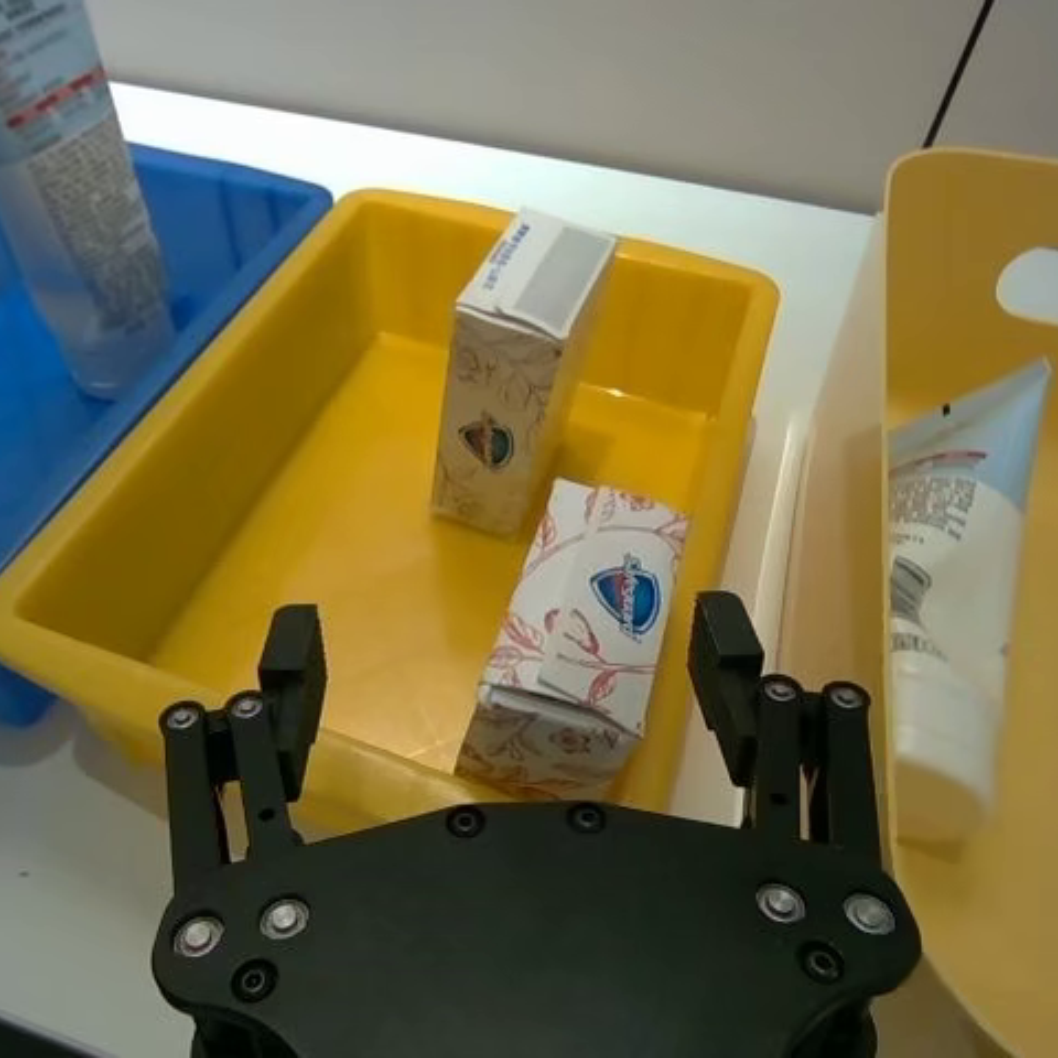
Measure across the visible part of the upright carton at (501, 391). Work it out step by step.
True size ≈ 11.3 cm
Edges: (462, 523), (554, 217)
Size in the image = sqrt((554 - 462)^2 + (523 - 217)^2) = 320 px
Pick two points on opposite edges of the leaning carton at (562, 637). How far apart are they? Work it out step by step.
True size ≈ 3.3 cm
Edges: (505, 619), (658, 669)
Size in the image = sqrt((658 - 505)^2 + (669 - 619)^2) = 161 px
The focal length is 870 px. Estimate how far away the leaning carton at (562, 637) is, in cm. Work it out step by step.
Distance from the camera = focal length * true size / size in the image = 870 * 3.3 / 161 = 17.8 cm
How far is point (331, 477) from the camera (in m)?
0.345
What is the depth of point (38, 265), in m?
0.286
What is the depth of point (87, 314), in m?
0.300
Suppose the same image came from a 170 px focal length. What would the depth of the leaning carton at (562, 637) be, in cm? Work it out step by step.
Distance from the camera = focal length * true size / size in the image = 170 * 3.3 / 161 = 3.5 cm
